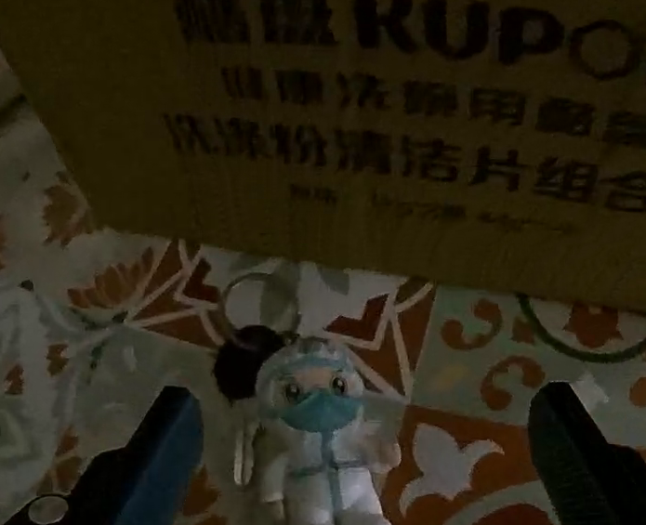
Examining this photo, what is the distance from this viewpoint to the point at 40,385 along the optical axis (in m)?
0.164

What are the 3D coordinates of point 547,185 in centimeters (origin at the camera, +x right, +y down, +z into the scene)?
(4.9, -1.7, 11.7)

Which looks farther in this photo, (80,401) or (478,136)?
(80,401)

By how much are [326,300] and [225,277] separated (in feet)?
0.113

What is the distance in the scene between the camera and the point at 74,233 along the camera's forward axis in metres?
0.201

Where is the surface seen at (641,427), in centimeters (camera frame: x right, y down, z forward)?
(8.2, 4.4, 12.9)

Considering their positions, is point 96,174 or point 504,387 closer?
point 504,387

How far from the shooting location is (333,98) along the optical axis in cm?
11.6

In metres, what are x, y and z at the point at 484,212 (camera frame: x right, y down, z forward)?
(0.038, -0.012, 0.131)

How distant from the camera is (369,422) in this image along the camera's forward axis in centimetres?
14.4

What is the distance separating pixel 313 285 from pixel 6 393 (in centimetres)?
10.7

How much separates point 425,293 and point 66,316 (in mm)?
117

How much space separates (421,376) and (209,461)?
0.061 m

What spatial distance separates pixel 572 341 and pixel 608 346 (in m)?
0.011

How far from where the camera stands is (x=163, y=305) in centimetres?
17.6

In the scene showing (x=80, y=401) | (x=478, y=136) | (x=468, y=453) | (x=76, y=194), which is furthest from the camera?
(x=76, y=194)

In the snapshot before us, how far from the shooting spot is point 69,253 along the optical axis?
0.195m

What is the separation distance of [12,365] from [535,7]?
181 millimetres

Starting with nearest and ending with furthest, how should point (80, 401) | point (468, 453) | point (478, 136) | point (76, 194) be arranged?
point (478, 136)
point (468, 453)
point (80, 401)
point (76, 194)

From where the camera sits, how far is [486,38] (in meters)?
0.092

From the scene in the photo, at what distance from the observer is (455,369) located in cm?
14.9

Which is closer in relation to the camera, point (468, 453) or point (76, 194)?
point (468, 453)

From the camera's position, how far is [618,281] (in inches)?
5.39
